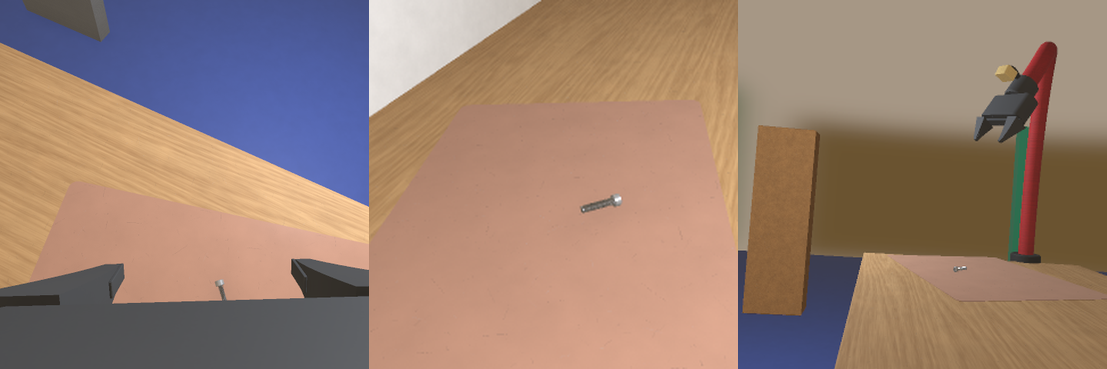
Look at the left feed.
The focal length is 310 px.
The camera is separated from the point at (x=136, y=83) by 1.45m.
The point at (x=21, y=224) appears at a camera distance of 0.46m.
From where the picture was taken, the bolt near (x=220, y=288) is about 0.42m away.
